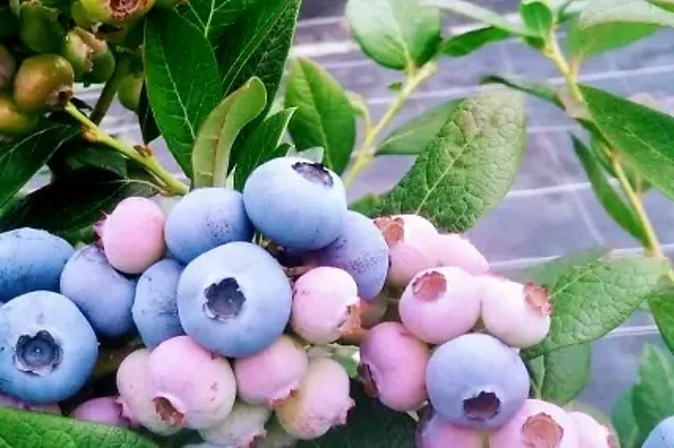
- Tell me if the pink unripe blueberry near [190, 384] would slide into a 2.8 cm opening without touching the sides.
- yes
